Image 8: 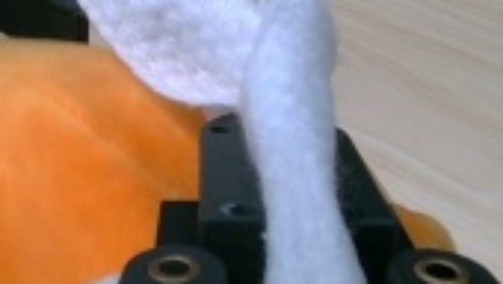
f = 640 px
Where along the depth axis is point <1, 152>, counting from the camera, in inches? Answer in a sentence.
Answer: The z-distance from the camera to point <1, 152> is 3.8 in.
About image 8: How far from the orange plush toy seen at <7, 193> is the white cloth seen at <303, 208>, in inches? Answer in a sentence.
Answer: Between the white cloth seen at <303, 208> and the orange plush toy seen at <7, 193>, the distance is 1.8 in.
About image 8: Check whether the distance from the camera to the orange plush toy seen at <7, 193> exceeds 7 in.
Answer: no
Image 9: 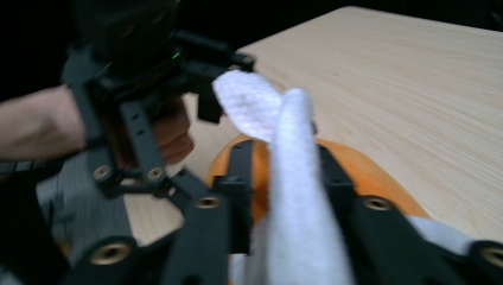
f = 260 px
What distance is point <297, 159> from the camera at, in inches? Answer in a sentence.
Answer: The photo places point <297, 159> at a depth of 3.2 in.
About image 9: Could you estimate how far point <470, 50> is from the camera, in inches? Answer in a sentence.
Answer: The photo places point <470, 50> at a depth of 15.1 in.
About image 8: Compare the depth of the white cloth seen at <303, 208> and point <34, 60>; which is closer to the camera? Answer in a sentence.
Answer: Of the white cloth seen at <303, 208> and point <34, 60>, the one in front from the camera's view is the white cloth seen at <303, 208>.
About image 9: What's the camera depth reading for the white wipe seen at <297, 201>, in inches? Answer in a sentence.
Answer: The depth of the white wipe seen at <297, 201> is 2.8 in.
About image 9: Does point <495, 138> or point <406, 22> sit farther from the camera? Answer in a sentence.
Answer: Between point <406, 22> and point <495, 138>, the one that lies farther from the camera is point <406, 22>.
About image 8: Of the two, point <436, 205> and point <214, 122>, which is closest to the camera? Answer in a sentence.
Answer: For point <436, 205> versus point <214, 122>, closer to the camera is point <214, 122>.
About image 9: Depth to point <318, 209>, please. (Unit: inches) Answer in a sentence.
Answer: Point <318, 209> appears at a camera distance of 2.7 in.
